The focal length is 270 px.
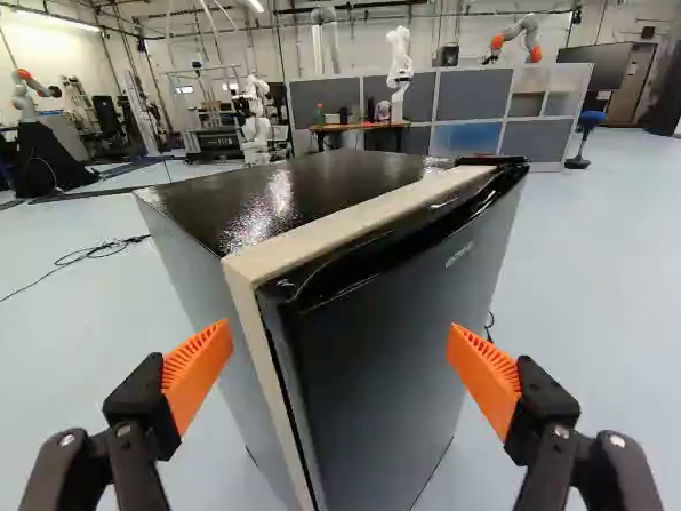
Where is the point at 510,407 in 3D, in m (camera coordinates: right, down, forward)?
(0.073, 0.065, 0.113)

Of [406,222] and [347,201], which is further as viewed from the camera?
[347,201]

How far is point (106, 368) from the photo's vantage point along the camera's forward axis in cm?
110.5

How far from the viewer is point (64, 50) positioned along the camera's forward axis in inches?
212.06

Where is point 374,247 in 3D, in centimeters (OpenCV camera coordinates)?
(2.9, -0.6, 23.3)

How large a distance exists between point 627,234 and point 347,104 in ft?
9.18

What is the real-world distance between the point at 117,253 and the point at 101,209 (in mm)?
1603

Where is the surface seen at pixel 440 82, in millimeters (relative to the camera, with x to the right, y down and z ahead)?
(1170, -2014, 3257)

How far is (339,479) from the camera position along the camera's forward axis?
29.6cm

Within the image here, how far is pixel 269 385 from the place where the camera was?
267 mm

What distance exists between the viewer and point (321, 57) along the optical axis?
338.8 centimetres

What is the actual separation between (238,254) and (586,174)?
468.2 cm

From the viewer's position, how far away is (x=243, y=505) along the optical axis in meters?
0.67

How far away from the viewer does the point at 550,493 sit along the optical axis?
0.08 metres

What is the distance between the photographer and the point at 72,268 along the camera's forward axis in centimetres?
193.7

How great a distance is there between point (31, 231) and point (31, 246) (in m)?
0.53

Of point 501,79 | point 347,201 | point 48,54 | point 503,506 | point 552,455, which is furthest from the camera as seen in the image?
point 48,54

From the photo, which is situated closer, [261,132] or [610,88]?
[261,132]

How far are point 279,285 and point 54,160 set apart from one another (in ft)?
19.19

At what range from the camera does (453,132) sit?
11.529 feet

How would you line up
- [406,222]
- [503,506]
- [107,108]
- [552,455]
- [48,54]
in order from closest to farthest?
[552,455]
[406,222]
[503,506]
[48,54]
[107,108]

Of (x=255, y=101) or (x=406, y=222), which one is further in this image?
(x=255, y=101)

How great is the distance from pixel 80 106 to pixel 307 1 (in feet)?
18.32
